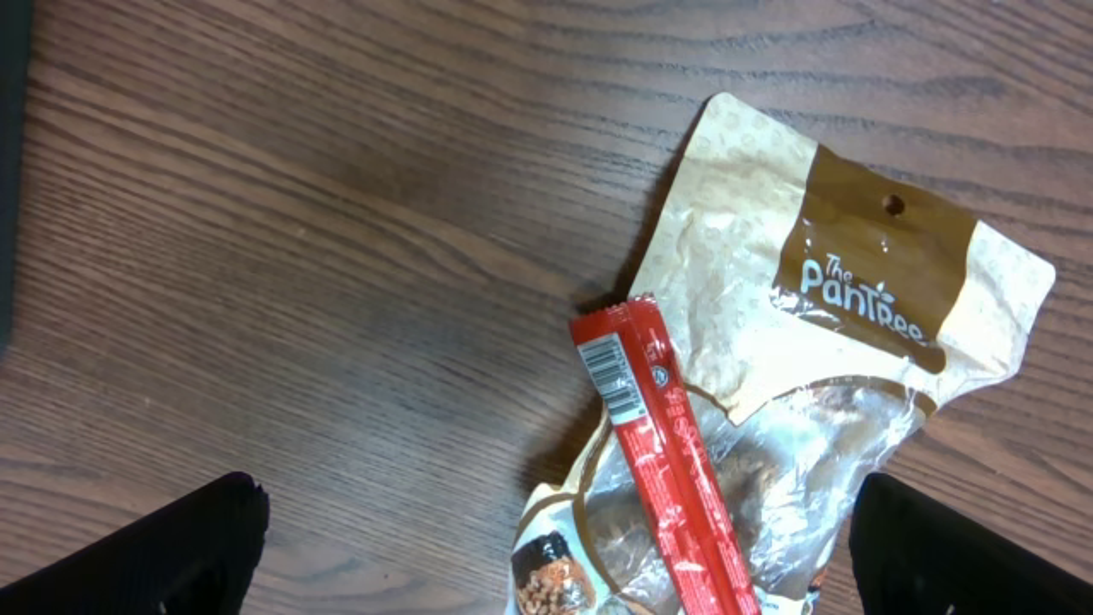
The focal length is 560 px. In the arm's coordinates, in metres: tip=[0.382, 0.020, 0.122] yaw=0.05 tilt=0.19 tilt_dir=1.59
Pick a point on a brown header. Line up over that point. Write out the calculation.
Brown header: at (875, 250)
Spot straight below the gripper: (545, 310)
Offset right in the picture ≈ 0.116 m
Offset up in the picture ≈ 0.028 m
Picture right, in the arm's axes = (cos(yaw), sin(yaw)) = (cos(0.05), sin(0.05)) = (0.999, 0.050)
Picture up, in the arm's axes = (-sin(yaw), cos(yaw)) = (-0.050, 0.999)
Move = offset right × picture right + offset up × picture up = 0.116 × (0.999, 0.050) + 0.028 × (-0.050, 0.999) = (0.114, 0.034) m
Goal = tip + move = (0.382, 0.020) + (0.114, 0.034) = (0.496, 0.054) m
Length of the move = √(0.114² + 0.034²) = 0.119 m
Already lined up (within 0.02 m)? 0.119 ≥ 0.02, so no
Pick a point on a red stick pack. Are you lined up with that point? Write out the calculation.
Red stick pack: at (620, 335)
Spot straight below the gripper: (545, 310)
Offset right in the picture ≈ 0.027 m
Offset up in the picture ≈ -0.004 m
Picture right, in the arm's axes = (cos(yaw), sin(yaw)) = (cos(0.05), sin(0.05)) = (0.999, 0.050)
Picture up, in the arm's axes = (-sin(yaw), cos(yaw)) = (-0.050, 0.999)
Move = offset right × picture right + offset up × picture up = 0.027 × (0.999, 0.050) + (-0.004) × (-0.050, 0.999) = (0.027, -0.003) m
Goal = tip + move = (0.382, 0.020) + (0.027, -0.003) = (0.409, 0.017) m
Length of the move = √(0.027² + (-0.003)²) = 0.027 m
Lined up (within 0.02 m)? 0.027 ≥ 0.02, so no
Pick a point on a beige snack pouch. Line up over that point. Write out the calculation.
Beige snack pouch: at (847, 298)
Spot straight below the gripper: (545, 310)
Offset right in the picture ≈ 0.105 m
Offset up in the picture ≈ 0.012 m
Picture right, in the arm's axes = (cos(yaw), sin(yaw)) = (cos(0.05), sin(0.05)) = (0.999, 0.050)
Picture up, in the arm's axes = (-sin(yaw), cos(yaw)) = (-0.050, 0.999)
Move = offset right × picture right + offset up × picture up = 0.105 × (0.999, 0.050) + 0.012 × (-0.050, 0.999) = (0.104, 0.017) m
Goal = tip + move = (0.382, 0.020) + (0.104, 0.017) = (0.486, 0.037) m
Length of the move = √(0.104² + 0.017²) = 0.105 m
Already lined up (within 0.02 m)? 0.105 ≥ 0.02, so no
